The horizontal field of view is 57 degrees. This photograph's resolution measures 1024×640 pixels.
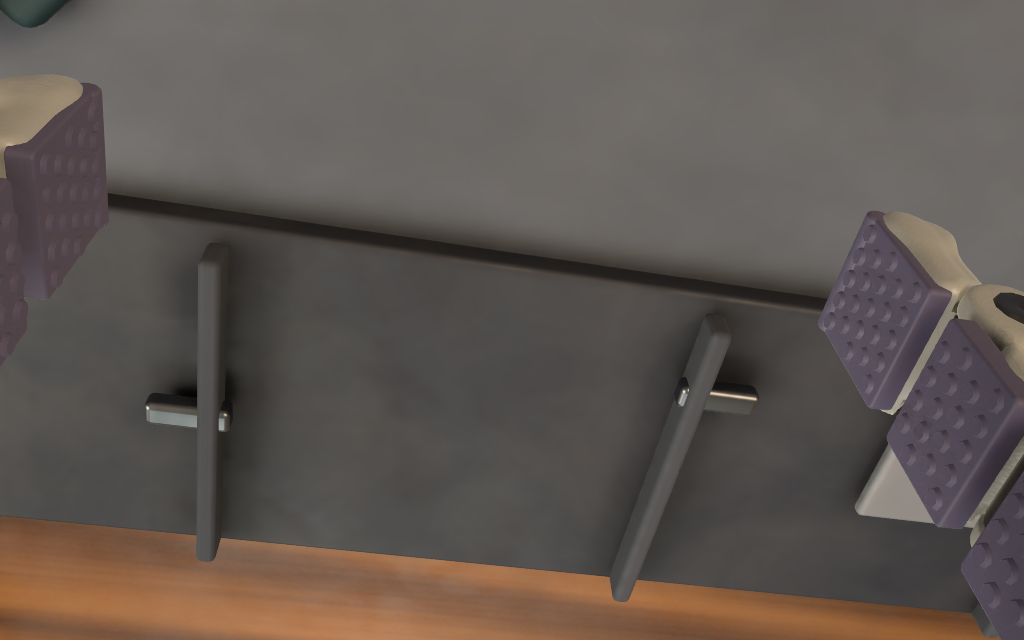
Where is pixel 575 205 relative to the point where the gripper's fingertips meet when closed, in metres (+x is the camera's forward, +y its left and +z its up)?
(0.108, -0.020, 0.014)

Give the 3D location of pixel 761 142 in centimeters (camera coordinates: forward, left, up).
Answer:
(24.9, -6.5, 4.7)

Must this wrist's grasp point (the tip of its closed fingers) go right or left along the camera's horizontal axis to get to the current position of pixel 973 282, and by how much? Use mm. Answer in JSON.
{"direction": "right", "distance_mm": 69}

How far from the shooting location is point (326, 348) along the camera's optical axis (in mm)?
270

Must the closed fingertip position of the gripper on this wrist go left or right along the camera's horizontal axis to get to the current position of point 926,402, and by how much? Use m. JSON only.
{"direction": "right", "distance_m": 0.059}

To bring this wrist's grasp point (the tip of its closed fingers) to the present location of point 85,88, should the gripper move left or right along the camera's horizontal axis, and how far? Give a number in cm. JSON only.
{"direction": "left", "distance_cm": 5.7}

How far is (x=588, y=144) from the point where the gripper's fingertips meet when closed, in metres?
0.10

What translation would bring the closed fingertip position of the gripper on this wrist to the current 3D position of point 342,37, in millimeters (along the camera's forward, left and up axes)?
(80, 38, 51)

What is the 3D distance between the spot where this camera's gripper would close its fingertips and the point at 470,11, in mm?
97

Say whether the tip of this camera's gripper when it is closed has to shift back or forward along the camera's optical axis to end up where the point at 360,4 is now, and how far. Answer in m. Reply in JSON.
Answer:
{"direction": "forward", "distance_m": 0.076}

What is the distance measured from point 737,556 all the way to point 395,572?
125 mm

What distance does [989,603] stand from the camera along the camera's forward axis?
0.11 metres

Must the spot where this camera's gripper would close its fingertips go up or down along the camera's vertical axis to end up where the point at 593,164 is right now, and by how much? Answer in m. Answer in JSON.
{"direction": "up", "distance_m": 0.024}

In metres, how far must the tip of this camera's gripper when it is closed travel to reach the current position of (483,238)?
0.11

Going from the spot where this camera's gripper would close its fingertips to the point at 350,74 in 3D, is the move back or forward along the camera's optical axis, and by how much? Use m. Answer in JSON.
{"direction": "forward", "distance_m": 0.085}

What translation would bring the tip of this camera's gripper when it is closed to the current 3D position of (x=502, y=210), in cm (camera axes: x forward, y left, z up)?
(10.8, 0.0, 1.3)

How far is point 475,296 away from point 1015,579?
0.564 ft

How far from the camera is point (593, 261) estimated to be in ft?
0.88

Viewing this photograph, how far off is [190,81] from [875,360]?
0.17m

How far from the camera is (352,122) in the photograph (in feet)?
0.79
